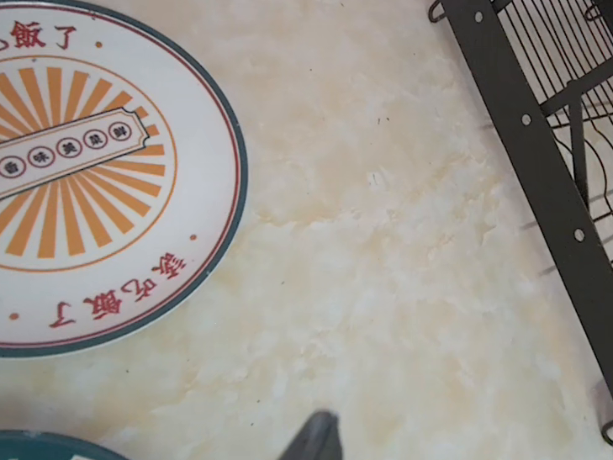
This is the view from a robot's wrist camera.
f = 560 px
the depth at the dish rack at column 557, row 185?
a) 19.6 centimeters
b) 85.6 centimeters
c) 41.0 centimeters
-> c
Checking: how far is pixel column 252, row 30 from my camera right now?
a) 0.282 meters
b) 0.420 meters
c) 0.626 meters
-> b
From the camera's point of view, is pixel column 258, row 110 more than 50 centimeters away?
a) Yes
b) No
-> b
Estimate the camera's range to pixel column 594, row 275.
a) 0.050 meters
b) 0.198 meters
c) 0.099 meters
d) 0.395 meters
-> d
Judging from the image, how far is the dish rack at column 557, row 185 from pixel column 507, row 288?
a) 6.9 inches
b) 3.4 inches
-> b
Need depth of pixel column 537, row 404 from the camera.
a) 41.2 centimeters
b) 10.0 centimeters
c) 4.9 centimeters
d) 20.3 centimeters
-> a
